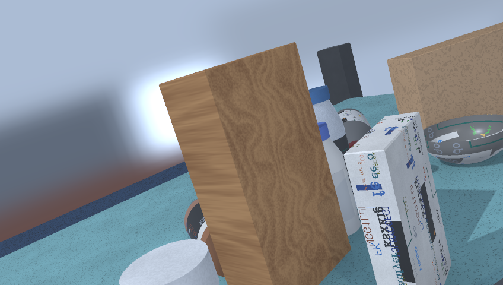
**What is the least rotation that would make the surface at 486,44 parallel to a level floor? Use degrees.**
approx. 90 degrees

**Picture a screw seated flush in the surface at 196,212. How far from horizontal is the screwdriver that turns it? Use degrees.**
approx. 59 degrees

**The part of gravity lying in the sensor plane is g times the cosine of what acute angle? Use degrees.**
approx. 12 degrees

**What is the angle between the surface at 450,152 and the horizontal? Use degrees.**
approx. 69 degrees

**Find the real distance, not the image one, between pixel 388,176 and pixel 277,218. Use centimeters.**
approx. 10 centimeters

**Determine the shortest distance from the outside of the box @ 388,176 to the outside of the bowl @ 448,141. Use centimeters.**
approx. 18 centimeters

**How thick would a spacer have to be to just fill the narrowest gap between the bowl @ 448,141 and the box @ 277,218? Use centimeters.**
approx. 18 centimeters

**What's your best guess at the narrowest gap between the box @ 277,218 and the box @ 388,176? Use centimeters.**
approx. 6 centimeters

